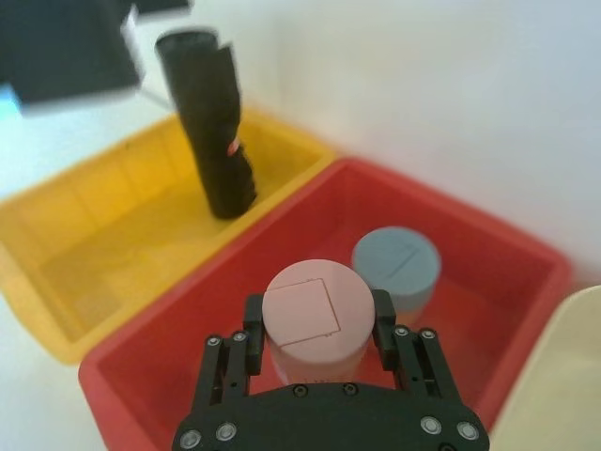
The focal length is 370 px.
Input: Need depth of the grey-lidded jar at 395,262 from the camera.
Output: 21.6 cm from the camera.
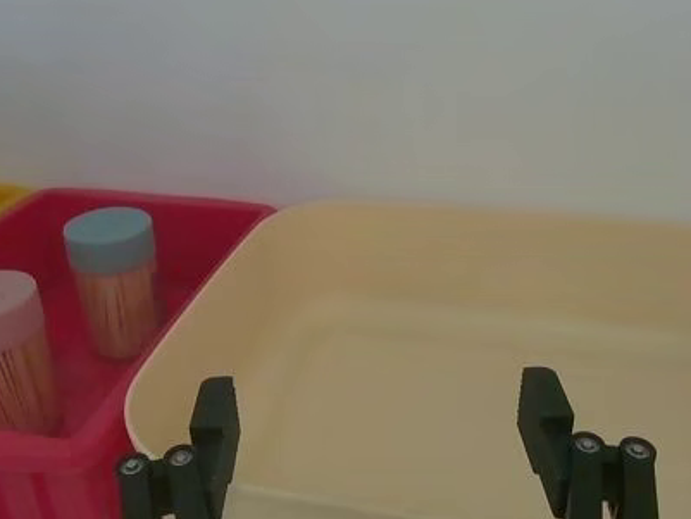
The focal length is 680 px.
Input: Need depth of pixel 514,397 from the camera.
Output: 38.7 cm from the camera.
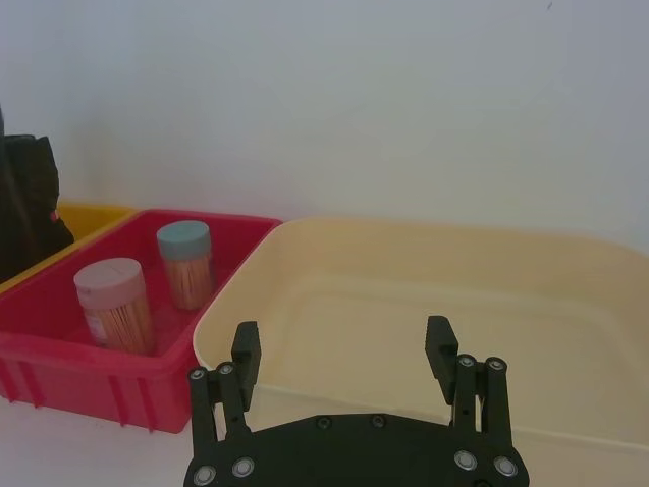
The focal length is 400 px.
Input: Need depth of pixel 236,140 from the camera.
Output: 44.3 cm from the camera.
